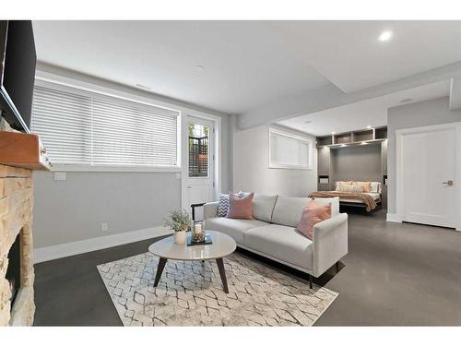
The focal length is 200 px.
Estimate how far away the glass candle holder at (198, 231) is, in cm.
221.3
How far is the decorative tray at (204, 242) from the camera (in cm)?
215.1
